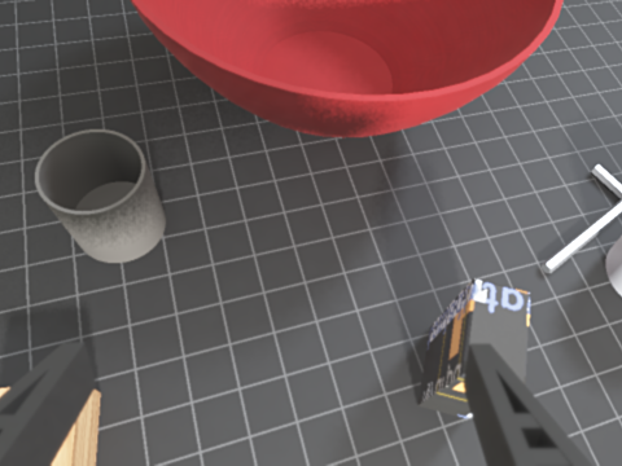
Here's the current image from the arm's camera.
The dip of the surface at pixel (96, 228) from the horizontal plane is 90 deg.
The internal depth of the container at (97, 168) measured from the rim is 32 mm.
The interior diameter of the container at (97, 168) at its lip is 33 mm.
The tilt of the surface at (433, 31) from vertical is 40 deg.
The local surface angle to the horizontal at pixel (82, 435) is 90 deg.
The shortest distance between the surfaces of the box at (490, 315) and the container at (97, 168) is 116 mm.
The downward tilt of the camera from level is 62 deg.
